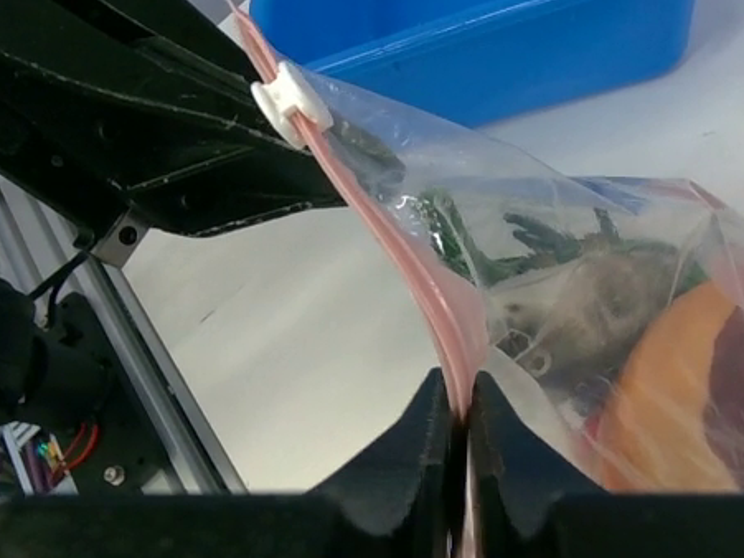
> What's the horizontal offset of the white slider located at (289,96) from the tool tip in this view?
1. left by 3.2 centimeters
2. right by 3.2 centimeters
1
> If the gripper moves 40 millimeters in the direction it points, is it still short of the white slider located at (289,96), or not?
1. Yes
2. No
2
